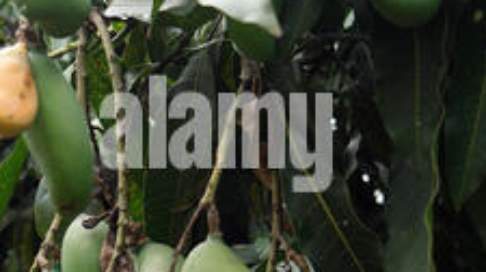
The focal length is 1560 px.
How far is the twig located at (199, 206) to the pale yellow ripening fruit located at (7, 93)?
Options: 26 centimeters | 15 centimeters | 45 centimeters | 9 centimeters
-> 15 centimeters
